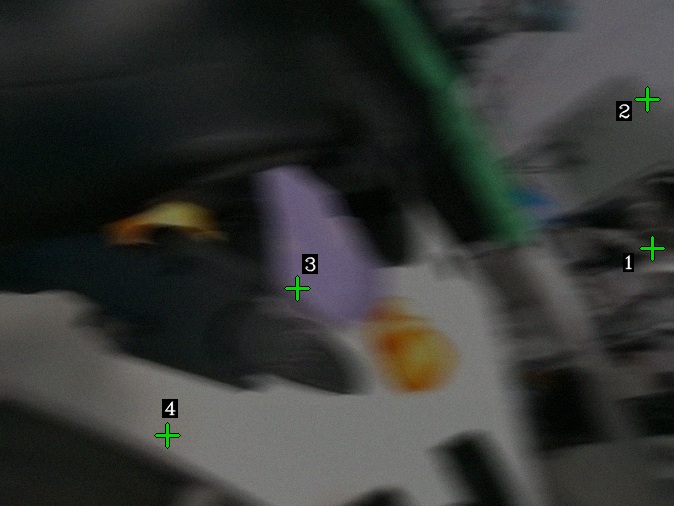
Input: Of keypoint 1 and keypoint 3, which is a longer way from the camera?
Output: keypoint 1
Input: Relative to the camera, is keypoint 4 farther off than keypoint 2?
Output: no
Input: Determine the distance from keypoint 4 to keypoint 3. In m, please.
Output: about 0.139m
